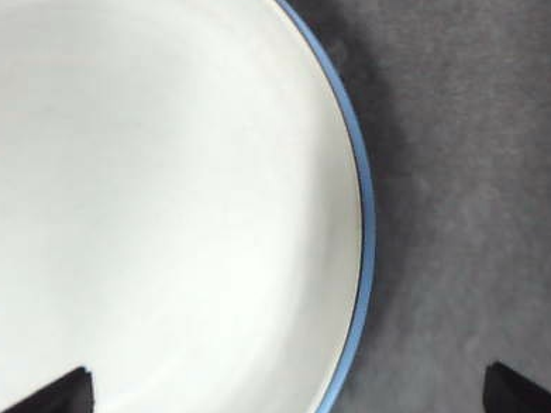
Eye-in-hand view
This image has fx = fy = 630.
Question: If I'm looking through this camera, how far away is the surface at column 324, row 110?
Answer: 18.9cm

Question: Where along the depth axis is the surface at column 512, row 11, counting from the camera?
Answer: 20.2cm

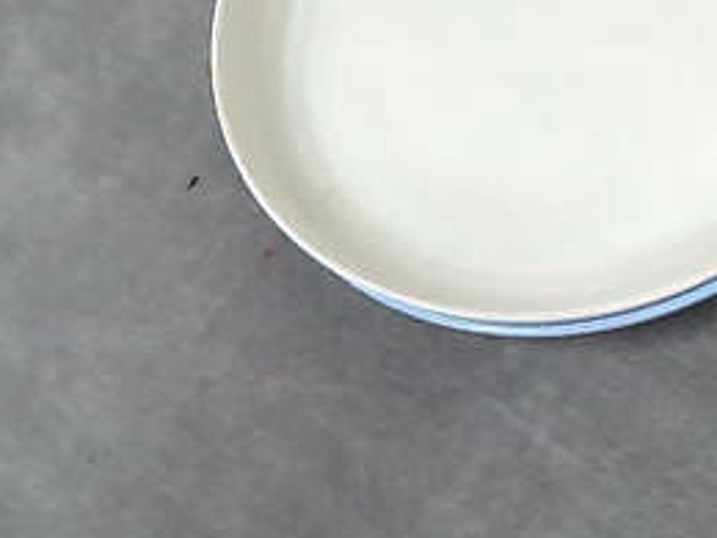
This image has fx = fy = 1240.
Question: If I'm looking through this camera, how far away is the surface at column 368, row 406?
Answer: 36.6cm

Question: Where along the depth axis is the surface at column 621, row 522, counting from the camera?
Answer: 32.4cm

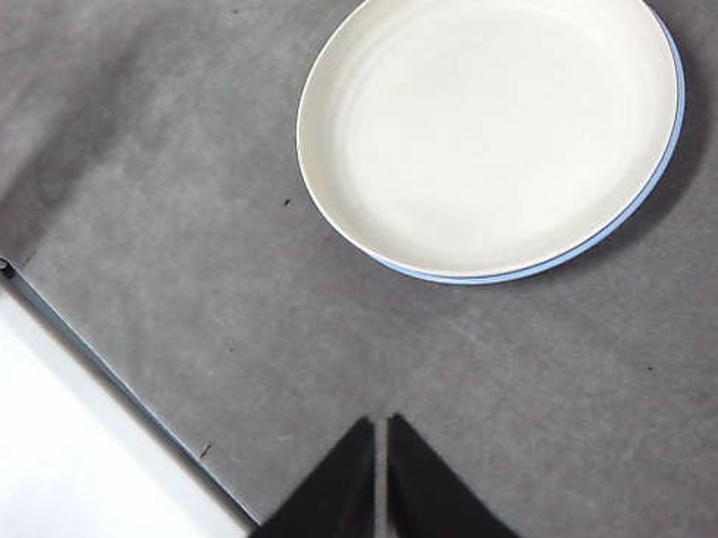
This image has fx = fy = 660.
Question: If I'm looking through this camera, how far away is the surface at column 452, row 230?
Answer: 36.0cm

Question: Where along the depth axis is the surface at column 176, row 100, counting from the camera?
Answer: 49.5cm

